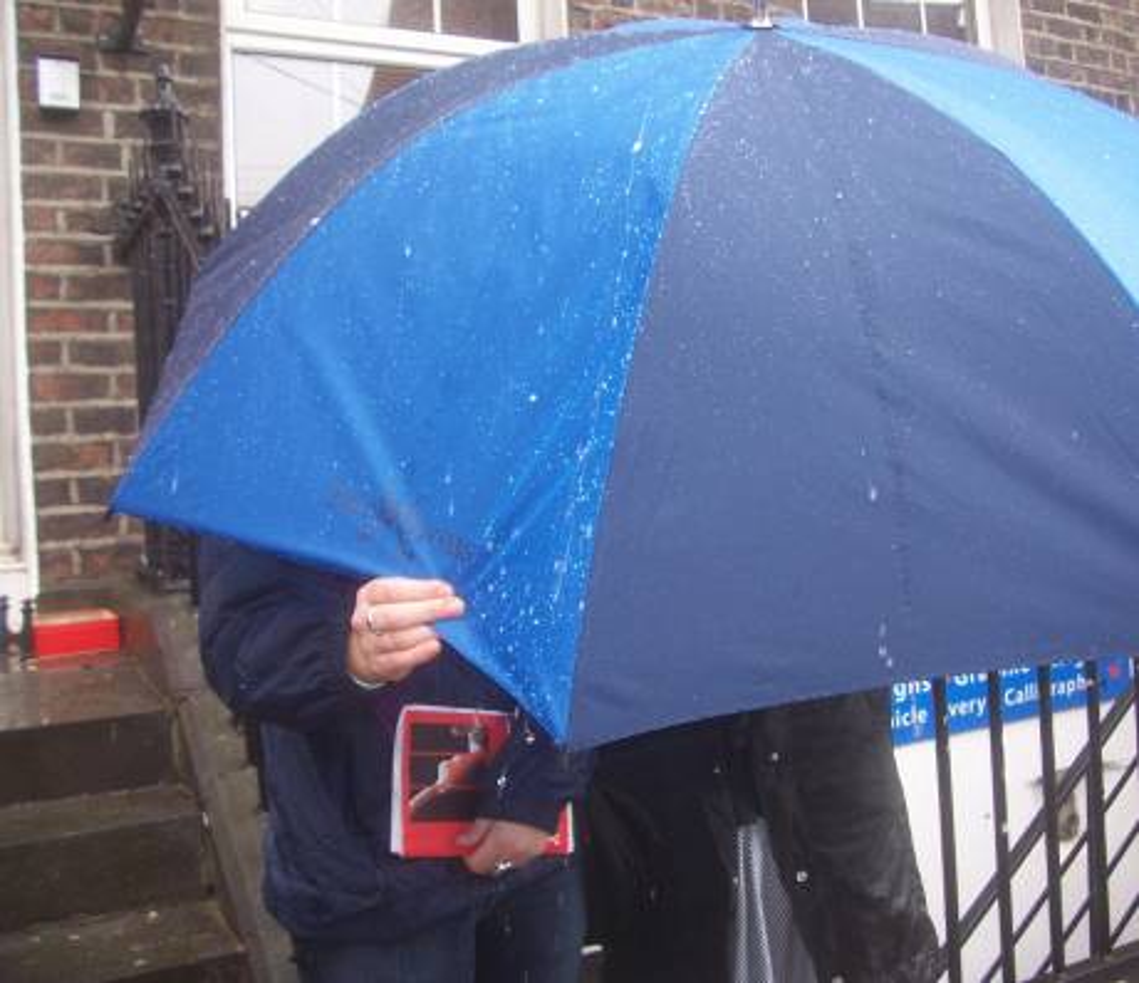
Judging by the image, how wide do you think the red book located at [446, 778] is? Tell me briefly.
Around 0.6 ft, I'd say.
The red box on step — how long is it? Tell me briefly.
About 0.7 ft.
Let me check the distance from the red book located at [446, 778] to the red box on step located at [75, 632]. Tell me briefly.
roughly 7.5 ft
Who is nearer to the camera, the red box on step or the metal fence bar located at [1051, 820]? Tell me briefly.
Should be the metal fence bar.
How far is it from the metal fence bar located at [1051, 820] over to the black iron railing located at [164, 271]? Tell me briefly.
Close to 7.2 ft.
